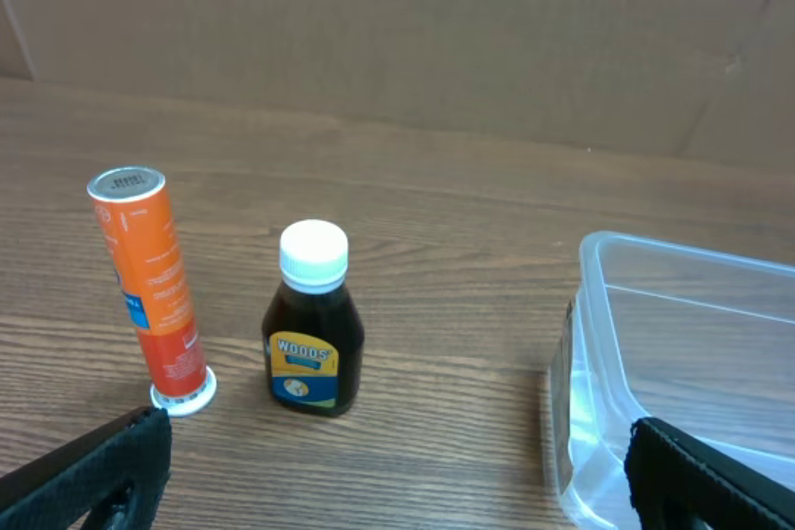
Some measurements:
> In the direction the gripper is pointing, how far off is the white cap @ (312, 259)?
roughly 111 millimeters
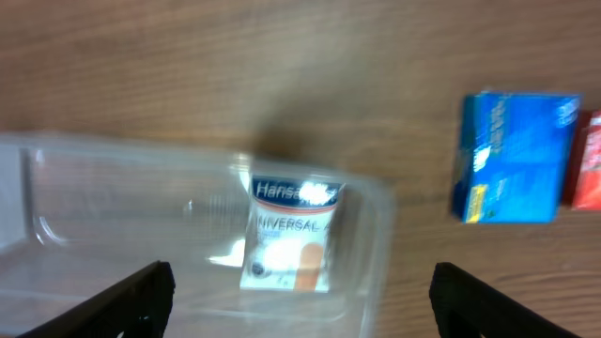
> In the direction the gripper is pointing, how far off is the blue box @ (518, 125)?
roughly 174 millimeters
